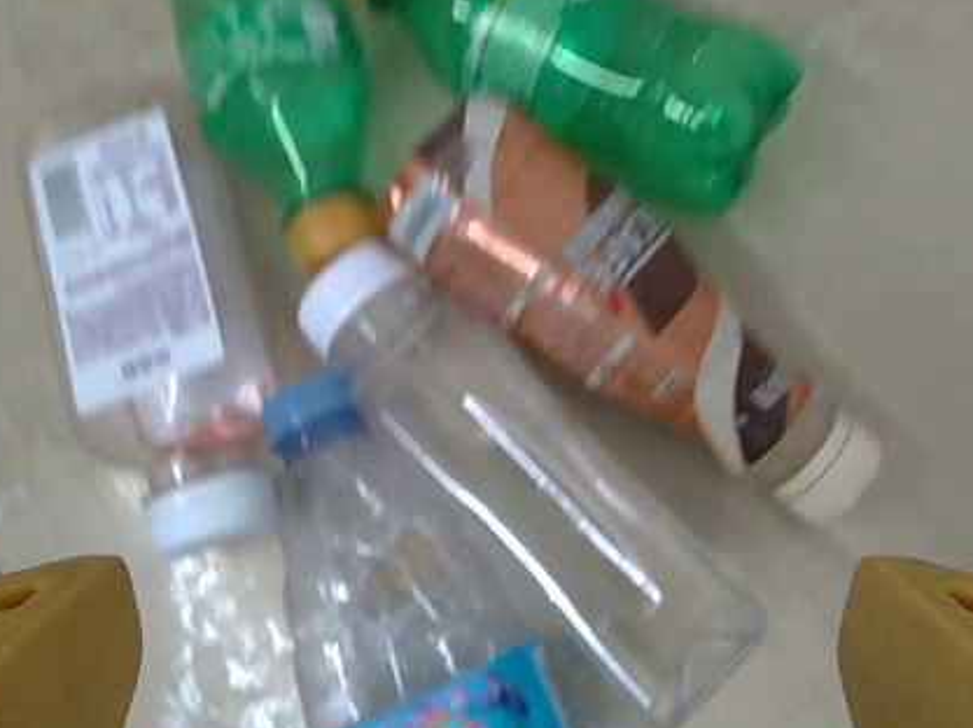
If this photo were rotated 90 degrees counterclockwise, would the white cap @ column 372, row 267 be above or below the white printed label @ column 131, row 295?
above
Suppose two grippers wait at opposite side edges of the image. Which one, left or right, has the shorter reach to the green bottle @ column 267, row 38?
left
If this photo were flipped left-to-right, would the white printed label @ column 131, row 295 be to the right or left of the white cap @ column 372, row 267?
right
To separate the green bottle @ column 267, row 38 from the gripper, is it good advice to move the green bottle @ column 267, row 38 toward the camera image's right?
no
